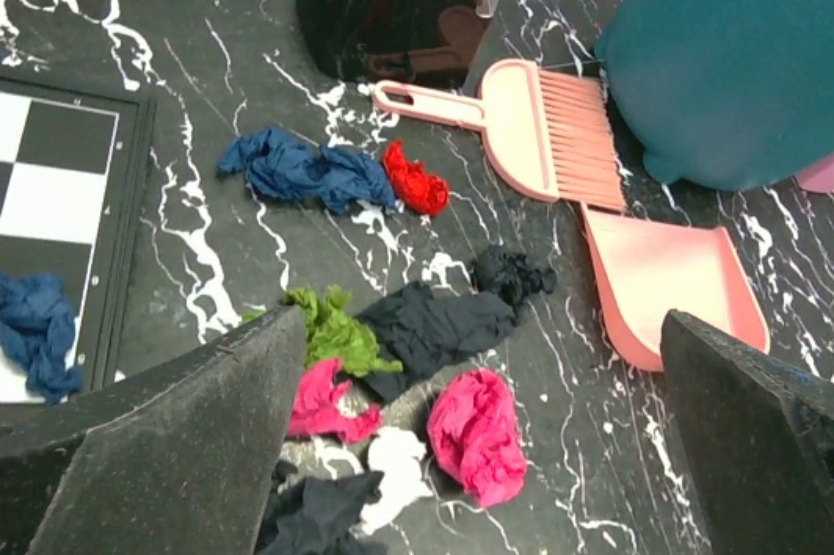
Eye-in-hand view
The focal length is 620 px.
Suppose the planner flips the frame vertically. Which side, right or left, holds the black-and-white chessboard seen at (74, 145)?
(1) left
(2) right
(1) left
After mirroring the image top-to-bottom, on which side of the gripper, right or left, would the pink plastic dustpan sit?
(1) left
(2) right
(2) right
